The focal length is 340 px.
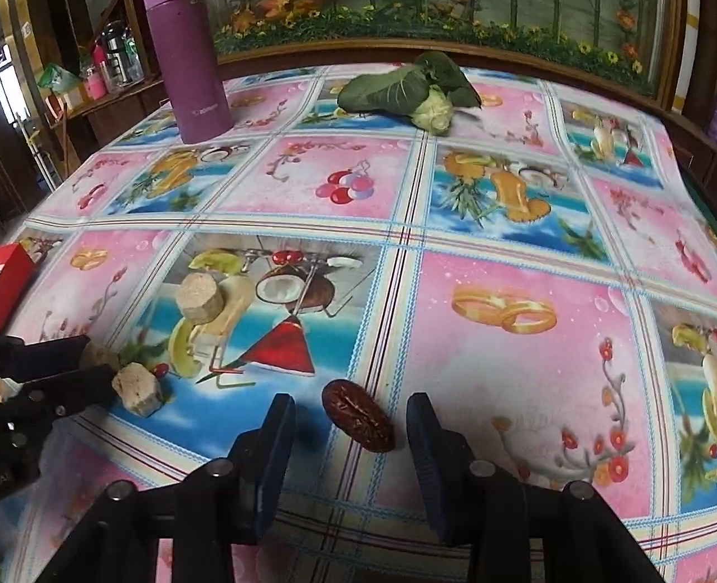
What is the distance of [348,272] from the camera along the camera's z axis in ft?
0.577

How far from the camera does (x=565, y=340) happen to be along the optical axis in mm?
142

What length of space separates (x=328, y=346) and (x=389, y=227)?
0.086m

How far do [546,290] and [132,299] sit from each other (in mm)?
236

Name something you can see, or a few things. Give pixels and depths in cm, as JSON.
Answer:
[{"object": "dark red date", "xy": [359, 419], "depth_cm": 11.2}]

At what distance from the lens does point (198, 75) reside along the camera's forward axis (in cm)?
27.9

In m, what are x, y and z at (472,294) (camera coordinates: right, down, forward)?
(0.056, 0.001, 0.162)

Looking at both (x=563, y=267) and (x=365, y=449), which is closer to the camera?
(x=365, y=449)

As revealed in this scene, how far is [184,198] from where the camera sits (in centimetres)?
24.5

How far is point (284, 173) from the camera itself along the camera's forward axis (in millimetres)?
253

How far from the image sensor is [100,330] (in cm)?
16.1

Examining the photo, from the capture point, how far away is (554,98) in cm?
31.6

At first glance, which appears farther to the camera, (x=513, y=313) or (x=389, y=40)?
(x=389, y=40)

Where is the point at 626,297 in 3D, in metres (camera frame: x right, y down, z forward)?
(0.158, 0.000, 0.156)

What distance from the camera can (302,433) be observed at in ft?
0.399

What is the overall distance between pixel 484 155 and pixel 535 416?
0.734ft

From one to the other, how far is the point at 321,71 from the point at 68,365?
17.55 inches

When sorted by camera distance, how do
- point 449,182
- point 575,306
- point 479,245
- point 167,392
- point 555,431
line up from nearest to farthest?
point 555,431 < point 167,392 < point 575,306 < point 479,245 < point 449,182
